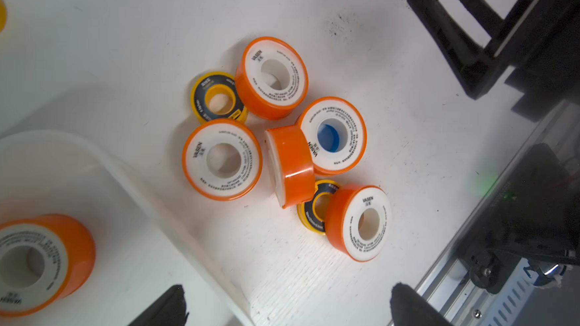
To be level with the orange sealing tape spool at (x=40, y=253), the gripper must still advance 2.8 inches.
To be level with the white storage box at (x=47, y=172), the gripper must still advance 4.7 inches.
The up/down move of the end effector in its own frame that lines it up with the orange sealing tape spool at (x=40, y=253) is 2.0 inches down.
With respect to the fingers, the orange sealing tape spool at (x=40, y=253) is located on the left.
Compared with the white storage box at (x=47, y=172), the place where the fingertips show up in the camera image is lower.
